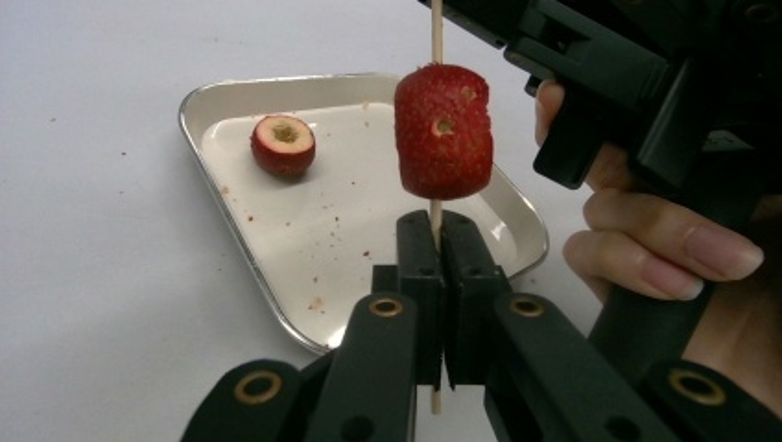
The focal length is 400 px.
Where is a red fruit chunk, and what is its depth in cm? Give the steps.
Position in the image: (441, 98)
Edges: (443, 65), (443, 199)
Size in pixels = 199 - 65 = 134 px
Real size ≈ 2.8 cm
Depth = focal length × real size / size in pixels = 400 × 2.8 / 134 = 8.4 cm
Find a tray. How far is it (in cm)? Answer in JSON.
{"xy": [310, 225], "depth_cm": 17.9}
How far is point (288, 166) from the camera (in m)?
0.18
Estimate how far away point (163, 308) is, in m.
0.14
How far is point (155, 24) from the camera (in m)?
0.23
